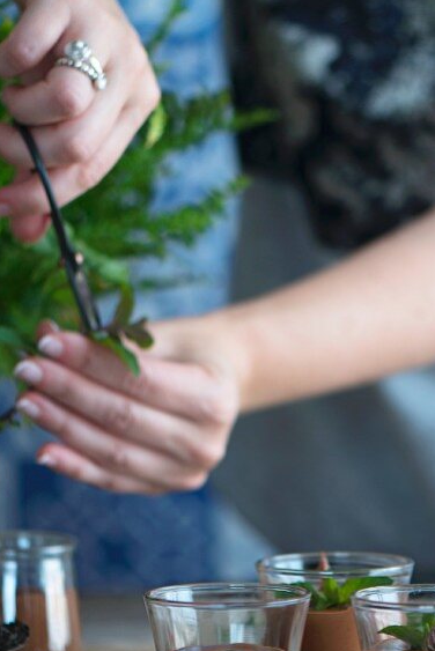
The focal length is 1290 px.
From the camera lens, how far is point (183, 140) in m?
1.22

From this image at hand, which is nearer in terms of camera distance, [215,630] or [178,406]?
[215,630]

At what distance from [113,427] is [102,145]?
8.8 inches

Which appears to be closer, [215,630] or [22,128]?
[215,630]

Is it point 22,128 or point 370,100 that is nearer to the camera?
point 22,128

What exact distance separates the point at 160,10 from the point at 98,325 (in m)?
2.14

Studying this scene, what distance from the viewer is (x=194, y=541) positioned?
3.02 m

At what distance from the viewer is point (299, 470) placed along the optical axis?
156cm

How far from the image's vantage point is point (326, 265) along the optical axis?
153cm

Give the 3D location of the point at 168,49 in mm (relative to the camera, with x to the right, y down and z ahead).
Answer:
(-112, -631, 2959)

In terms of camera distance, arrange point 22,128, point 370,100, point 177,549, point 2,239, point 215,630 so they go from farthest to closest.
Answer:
point 177,549, point 370,100, point 2,239, point 22,128, point 215,630

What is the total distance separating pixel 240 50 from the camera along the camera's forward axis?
1.54 meters

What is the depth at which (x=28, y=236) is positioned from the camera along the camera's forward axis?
1.02 m

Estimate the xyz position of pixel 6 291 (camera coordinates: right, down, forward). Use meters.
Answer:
(-0.18, -0.03, 1.12)

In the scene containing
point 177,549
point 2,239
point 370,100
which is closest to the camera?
point 2,239

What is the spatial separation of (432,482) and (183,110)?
50 centimetres

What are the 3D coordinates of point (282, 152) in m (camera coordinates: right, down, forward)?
(0.08, -0.20, 1.52)

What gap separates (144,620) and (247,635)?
25.0 inches

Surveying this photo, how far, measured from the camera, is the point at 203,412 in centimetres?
104

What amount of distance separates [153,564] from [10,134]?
2.17m

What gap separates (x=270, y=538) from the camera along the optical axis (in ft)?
5.27

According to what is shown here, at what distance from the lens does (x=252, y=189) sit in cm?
161

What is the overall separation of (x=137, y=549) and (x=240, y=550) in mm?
240
